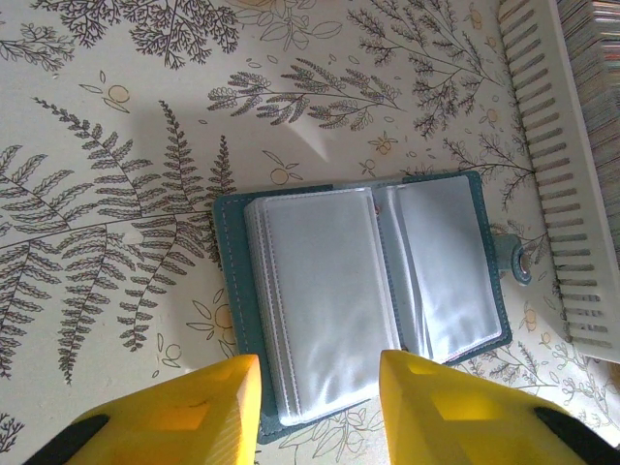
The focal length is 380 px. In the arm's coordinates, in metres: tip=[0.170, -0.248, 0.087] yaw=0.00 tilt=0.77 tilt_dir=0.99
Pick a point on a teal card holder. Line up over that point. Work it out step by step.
Teal card holder: at (230, 291)
Spot straight below the gripper: (241, 342)
Offset right in the picture: about -0.005 m
Offset up in the picture: about 0.021 m
Picture right, in the arm's axes = (cos(yaw), sin(yaw)) = (cos(0.00), sin(0.00)) = (1.000, 0.000)
Picture up, in the arm's axes = (-sin(yaw), cos(yaw)) = (0.000, 1.000)
Move = offset right * picture right + offset up * picture up = -0.005 * (1.000, 0.000) + 0.021 * (0.000, 1.000) = (-0.005, 0.021) m
Target = tip + move = (0.170, -0.248) + (-0.005, 0.021) = (0.165, -0.227) m
Distance to move = sqrt((-0.005)^2 + 0.021^2) = 0.022 m
Lined up already (within 0.02 m)? 0.022 >= 0.02, so no
